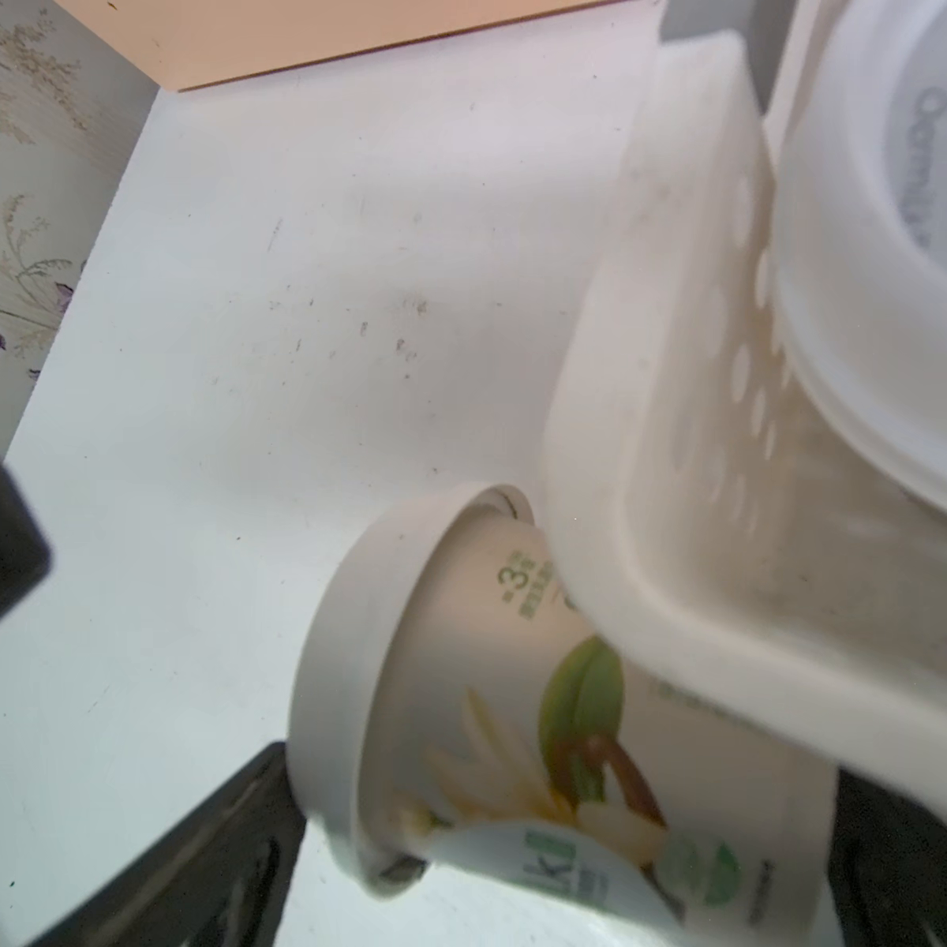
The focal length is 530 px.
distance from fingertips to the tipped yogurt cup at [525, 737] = 27 mm
